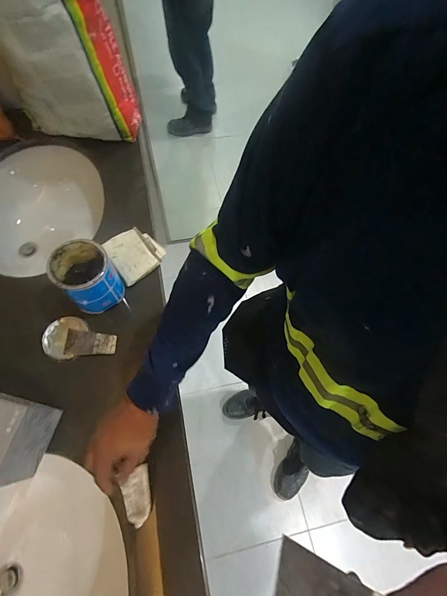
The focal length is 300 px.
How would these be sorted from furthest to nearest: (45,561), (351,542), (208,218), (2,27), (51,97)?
(208,218)
(351,542)
(51,97)
(45,561)
(2,27)

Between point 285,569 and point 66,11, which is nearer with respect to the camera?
point 285,569

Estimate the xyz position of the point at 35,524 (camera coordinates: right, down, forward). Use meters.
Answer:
(-0.408, 0.492, 0.642)

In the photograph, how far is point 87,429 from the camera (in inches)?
22.65

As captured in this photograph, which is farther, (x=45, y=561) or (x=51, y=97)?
(x=51, y=97)

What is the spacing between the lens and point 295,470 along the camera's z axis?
116.1 cm

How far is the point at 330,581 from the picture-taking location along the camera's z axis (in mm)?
170

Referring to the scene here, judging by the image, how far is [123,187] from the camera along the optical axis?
3.213 feet

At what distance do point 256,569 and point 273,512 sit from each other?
0.628 feet

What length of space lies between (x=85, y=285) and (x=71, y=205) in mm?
565

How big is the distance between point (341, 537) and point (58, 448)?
1.182 metres

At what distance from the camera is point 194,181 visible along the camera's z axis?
236.9cm

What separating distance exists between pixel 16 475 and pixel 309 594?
488mm

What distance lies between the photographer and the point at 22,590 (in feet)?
1.970

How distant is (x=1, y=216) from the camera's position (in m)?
0.866

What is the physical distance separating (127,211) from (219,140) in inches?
59.40

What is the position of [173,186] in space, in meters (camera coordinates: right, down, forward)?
(-0.391, -0.863, 2.292)

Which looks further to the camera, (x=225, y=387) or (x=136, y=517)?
(x=225, y=387)

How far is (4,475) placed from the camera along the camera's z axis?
1.428ft

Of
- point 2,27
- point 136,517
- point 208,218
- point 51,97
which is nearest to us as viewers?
point 136,517

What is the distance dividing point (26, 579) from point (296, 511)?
3.193 feet

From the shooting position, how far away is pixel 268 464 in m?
1.298

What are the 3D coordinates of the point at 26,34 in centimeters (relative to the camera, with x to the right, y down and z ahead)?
(-37.5, -50.1, 56.2)
